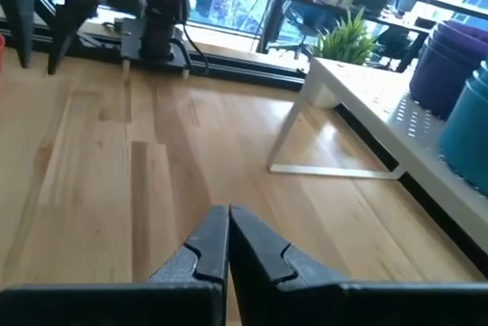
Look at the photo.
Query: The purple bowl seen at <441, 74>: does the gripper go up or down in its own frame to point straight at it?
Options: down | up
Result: up
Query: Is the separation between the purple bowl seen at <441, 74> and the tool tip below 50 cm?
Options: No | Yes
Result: Yes
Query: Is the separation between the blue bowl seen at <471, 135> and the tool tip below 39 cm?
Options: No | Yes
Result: Yes
